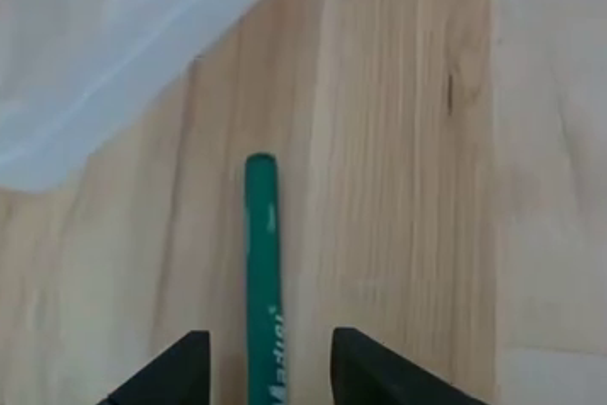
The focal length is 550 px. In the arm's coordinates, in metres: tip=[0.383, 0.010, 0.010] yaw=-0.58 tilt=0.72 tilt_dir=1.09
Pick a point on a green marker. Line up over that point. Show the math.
Green marker: pixel (264, 334)
Spot straight below the gripper: (275, 369)
Error right in the picture ≈ -0.002 m
Error up in the picture ≈ 0.008 m
Picture right, in the arm's axes = (cos(yaw), sin(yaw)) = (cos(-0.58), sin(-0.58)) = (0.836, -0.548)
Picture up, in the arm's axes = (-sin(yaw), cos(yaw)) = (0.548, 0.836)
Move = error right · picture right + error up · picture up = -0.002 · (0.836, -0.548) + 0.008 · (0.548, 0.836) = (0.003, 0.008) m
Goal = tip + move = (0.383, 0.010) + (0.003, 0.008) = (0.386, 0.018) m
Distance to move = √(0.003² + 0.008²) = 0.009 m
Already lined up (within 0.02 m)? 0.009 < 0.02, so yes
